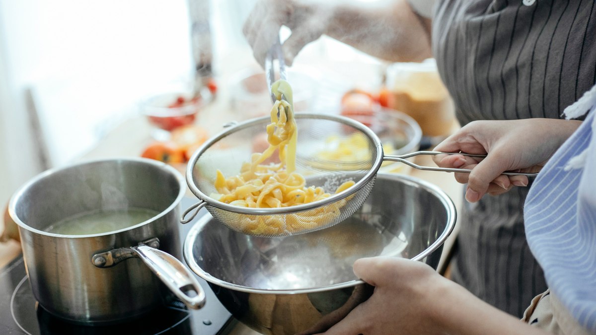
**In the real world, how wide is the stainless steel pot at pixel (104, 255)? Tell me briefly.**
Maybe 17.5cm.

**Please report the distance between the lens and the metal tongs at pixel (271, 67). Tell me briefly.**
About 94.6cm from the camera.

